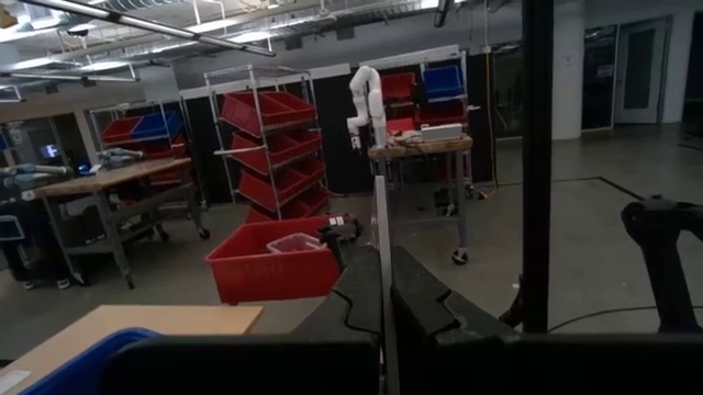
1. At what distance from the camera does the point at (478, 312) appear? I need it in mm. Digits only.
66
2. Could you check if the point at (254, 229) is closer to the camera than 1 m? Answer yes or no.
No.
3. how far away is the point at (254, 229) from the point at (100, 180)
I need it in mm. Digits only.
2342
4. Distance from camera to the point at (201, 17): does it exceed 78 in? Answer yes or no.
Yes.
